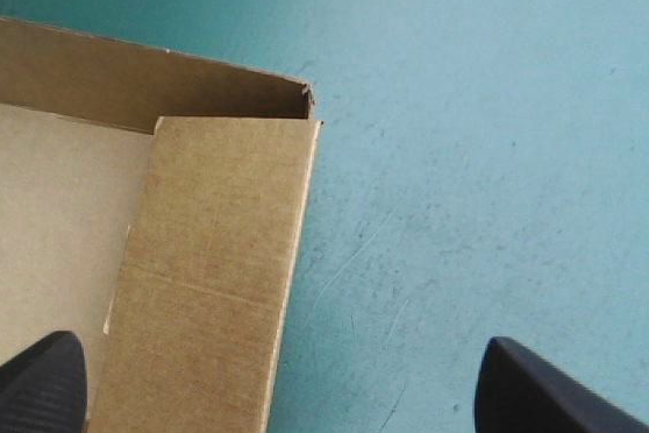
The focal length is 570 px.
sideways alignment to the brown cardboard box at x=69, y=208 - 5.2 in left
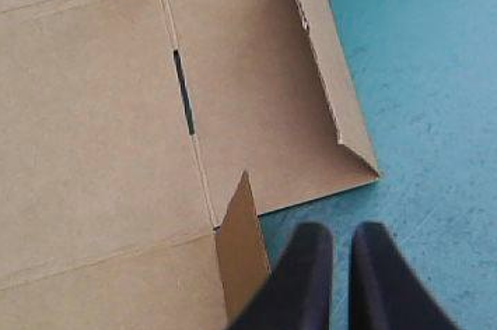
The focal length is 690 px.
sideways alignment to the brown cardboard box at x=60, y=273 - 6.3 in left
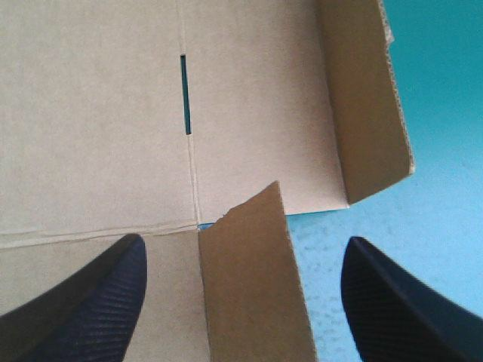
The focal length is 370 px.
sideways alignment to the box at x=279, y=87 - 1.1 in right
